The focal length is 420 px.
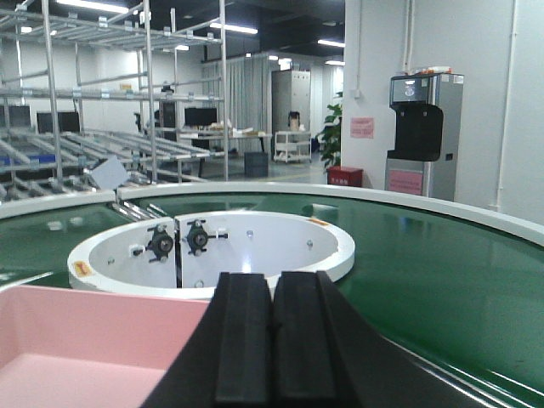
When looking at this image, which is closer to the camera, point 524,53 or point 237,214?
point 237,214

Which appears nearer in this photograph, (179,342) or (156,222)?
(179,342)

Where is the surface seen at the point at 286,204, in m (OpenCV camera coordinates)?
(0.057, 0.049, 1.519)

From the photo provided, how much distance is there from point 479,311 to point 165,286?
778 mm

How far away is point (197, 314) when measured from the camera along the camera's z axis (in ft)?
1.763

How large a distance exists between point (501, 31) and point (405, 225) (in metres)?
2.439

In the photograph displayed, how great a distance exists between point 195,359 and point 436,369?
569mm

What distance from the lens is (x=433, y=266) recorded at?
3.035 ft

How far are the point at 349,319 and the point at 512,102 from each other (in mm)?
3374

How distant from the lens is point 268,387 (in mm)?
77

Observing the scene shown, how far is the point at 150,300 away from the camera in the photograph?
21.59 inches

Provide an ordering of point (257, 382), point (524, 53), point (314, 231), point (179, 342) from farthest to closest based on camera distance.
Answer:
point (524, 53)
point (314, 231)
point (179, 342)
point (257, 382)

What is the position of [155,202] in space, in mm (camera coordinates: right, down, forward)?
(-412, 42, 1521)

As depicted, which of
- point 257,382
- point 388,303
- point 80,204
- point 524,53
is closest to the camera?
point 257,382

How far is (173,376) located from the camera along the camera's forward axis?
7.9cm

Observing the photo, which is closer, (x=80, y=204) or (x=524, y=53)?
(x=80, y=204)

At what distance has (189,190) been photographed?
1.680 meters

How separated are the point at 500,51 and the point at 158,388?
3.495 m

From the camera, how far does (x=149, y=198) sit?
5.228 ft

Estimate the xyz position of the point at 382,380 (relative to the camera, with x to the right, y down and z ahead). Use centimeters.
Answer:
(2.0, 3.4, 7.6)

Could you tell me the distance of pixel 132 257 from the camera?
1.064 m

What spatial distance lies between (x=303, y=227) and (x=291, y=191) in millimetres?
542

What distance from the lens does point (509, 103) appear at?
9.744ft
